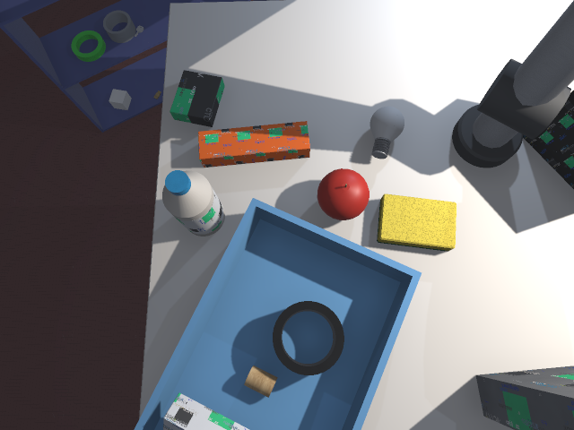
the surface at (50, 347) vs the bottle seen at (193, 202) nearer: the bottle seen at (193, 202)
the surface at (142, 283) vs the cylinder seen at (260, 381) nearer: the cylinder seen at (260, 381)
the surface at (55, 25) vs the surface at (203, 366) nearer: the surface at (203, 366)
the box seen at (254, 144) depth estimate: 27.0 inches
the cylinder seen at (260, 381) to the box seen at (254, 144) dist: 14.0 inches
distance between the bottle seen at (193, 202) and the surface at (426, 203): 14.0 inches
